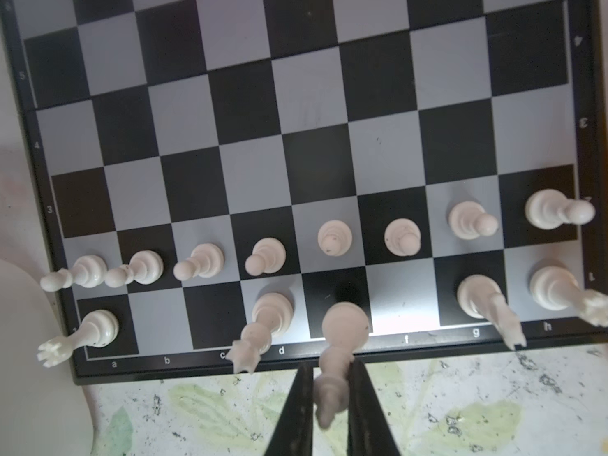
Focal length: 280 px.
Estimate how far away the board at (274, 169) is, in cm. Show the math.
Real span ≈ 27.9 cm
Edge pixels: (35, 184), (606, 149)
Apparent span = √((606 - 35)² + (184 - 149)²) = 572 px
Distance = focal length × real span / apparent span = 280 × 27.9 / 572 = 13.7 cm
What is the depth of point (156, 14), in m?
0.13
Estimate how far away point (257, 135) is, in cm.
13.3
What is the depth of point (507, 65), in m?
0.12
